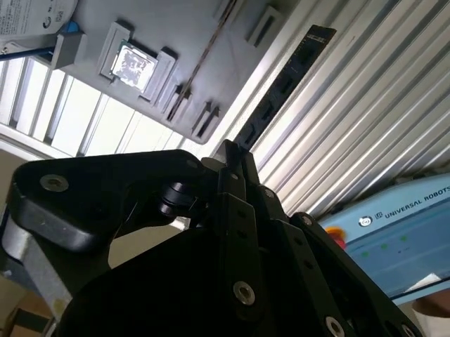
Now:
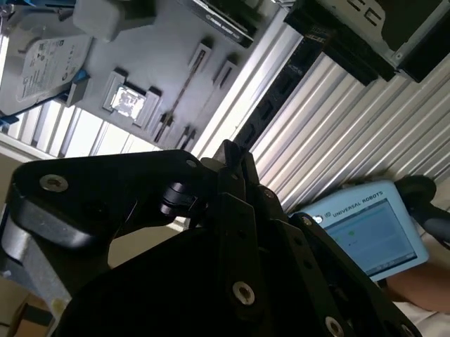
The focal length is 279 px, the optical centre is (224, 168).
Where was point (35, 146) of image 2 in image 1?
[15, 127]
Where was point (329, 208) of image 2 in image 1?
[380, 208]
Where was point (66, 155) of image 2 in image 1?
[55, 141]
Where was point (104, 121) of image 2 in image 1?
[102, 94]
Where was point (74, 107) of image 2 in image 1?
[63, 74]
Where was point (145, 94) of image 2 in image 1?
[156, 56]
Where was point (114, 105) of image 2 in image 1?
[115, 71]
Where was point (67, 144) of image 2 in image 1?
[56, 124]
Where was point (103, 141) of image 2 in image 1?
[101, 120]
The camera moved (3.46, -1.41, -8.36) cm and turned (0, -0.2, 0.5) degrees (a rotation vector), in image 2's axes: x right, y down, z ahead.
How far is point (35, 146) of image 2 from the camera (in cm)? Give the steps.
Match in image 1: (15, 127)
Lens distortion: small
With the camera's turn undone = (15, 127) rotated by (0, 0.2, -0.5) degrees = (16, 129)
Shift in x = 16 - 35 = -19 px
Pixels from centre = 16 - 224 = -208 px
Depth = (focal length * move right - pixels from centre * move ahead) / shift = (279 * 3.46 - (-208) * (-8.36)) / (-19) = (965.34 - 1738.88) / (-19) = -773.54 / (-19) = 40.7 cm
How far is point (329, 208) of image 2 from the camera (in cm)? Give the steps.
Match in image 1: (380, 208)
Lens distortion: small
With the camera's turn undone = (380, 208) rotated by (0, 0.2, -0.5) degrees = (382, 207)
Shift in x = 382 - 329 = 53 px
Pixels from centre = 382 - 224 = 158 px
Depth = (focal length * move right - pixels from centre * move ahead) / shift = (279 * 3.46 - 158 * (-8.36)) / 53 = (965.34 - (-1320.88)) / 53 = 2286.22 / 53 = 43.1 cm
